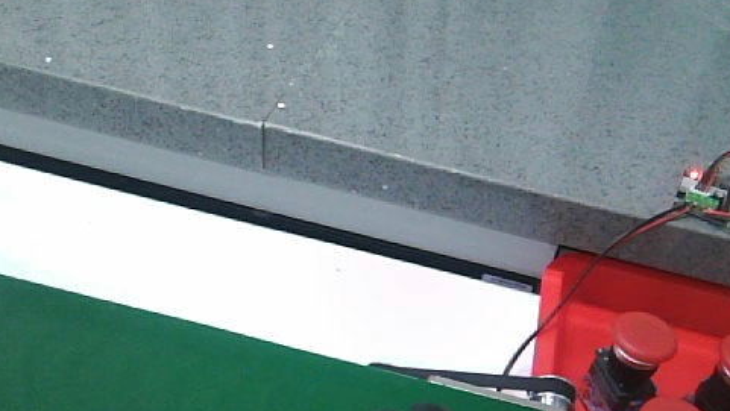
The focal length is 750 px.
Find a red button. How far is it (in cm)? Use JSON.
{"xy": [644, 338], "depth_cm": 42.8}
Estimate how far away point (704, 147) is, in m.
0.564
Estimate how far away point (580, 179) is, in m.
0.511
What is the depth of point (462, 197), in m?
0.512
